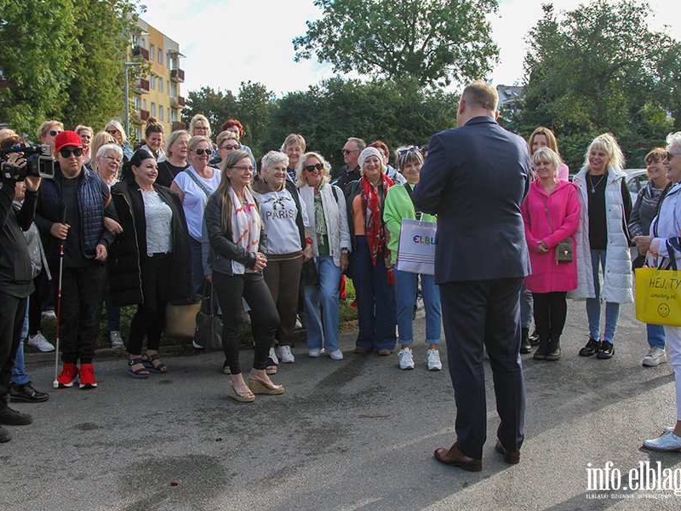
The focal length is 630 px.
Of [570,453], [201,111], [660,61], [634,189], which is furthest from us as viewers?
[201,111]

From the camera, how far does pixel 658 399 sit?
16.5 ft

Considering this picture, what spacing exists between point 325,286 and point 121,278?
6.70ft

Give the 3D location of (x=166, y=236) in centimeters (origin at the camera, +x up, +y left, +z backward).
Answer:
(18, 166, -597)

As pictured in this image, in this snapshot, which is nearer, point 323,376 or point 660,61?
point 323,376

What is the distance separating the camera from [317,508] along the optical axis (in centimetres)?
330

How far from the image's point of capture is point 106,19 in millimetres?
31359

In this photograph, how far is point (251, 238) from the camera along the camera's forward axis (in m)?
5.33

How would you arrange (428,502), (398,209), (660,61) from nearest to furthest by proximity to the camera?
(428,502) < (398,209) < (660,61)

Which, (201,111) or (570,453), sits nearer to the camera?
(570,453)

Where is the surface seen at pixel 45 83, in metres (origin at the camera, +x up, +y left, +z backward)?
(5.04, 8.68, -18.40)

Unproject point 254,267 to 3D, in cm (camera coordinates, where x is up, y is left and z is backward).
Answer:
(-10, 71, -522)

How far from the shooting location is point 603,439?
4.22m

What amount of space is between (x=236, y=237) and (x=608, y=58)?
27276 mm

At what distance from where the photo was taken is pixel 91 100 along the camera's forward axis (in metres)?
29.3

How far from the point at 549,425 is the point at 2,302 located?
394 cm

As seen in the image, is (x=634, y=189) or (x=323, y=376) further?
(x=634, y=189)

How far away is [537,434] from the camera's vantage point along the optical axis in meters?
4.31

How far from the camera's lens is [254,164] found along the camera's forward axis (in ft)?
20.5

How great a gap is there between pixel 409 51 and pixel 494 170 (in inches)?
1756

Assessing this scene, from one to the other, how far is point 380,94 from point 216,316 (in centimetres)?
2871

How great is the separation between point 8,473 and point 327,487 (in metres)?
1.92

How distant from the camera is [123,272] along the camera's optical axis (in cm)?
573
